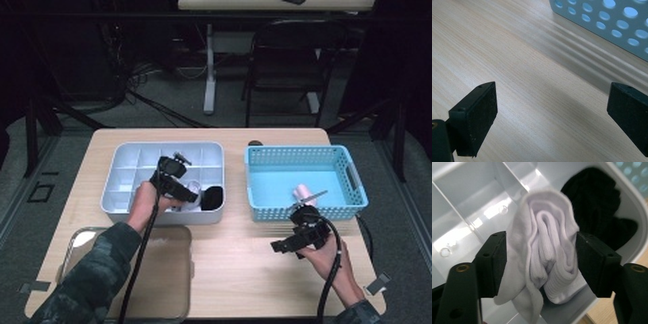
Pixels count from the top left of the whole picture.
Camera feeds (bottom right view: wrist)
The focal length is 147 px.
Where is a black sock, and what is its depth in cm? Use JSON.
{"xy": [598, 199], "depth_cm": 12.0}
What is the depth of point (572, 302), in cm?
10.5
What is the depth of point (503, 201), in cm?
18.6
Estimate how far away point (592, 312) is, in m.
0.18
